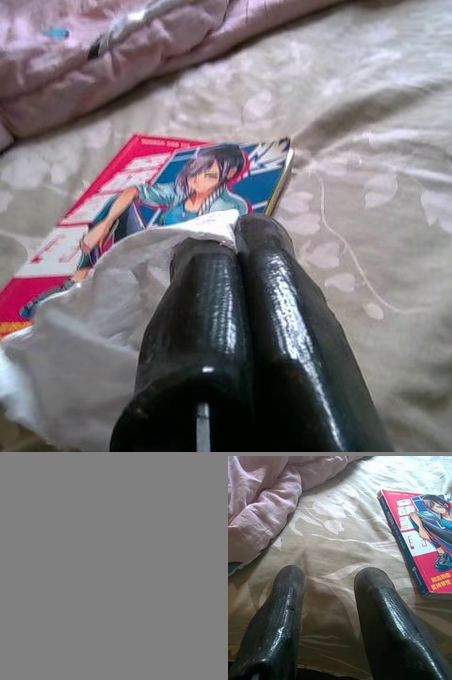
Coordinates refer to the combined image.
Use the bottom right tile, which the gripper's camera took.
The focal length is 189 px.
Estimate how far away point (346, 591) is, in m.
0.213
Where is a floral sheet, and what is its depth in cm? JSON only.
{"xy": [328, 540], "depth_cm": 24.3}
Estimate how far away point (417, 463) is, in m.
0.438
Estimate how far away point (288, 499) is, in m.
0.252
